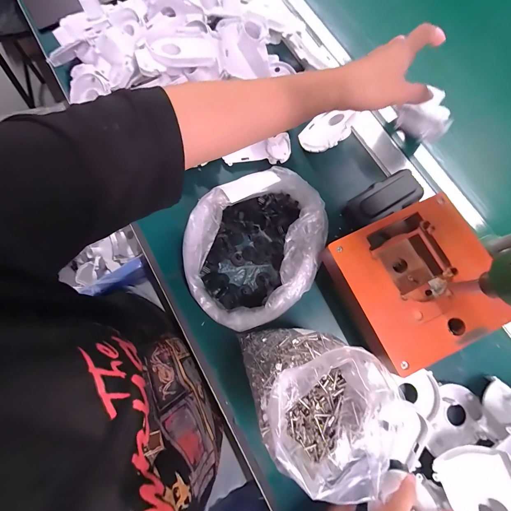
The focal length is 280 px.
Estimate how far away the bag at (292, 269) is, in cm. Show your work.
Opposite edges: (254, 172), (254, 327)
True size ≈ 19.5 cm
Size in the image = 327 - 172 = 155 px
Depth = focal length * true size / size in the image = 280 * 19.5 / 155 = 35.2 cm
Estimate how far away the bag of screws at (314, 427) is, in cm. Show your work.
Opposite edges: (326, 333), (326, 503)
True size ≈ 15.9 cm
Size in the image = 503 - 333 = 170 px
Depth = focal length * true size / size in the image = 280 * 15.9 / 170 = 26.2 cm
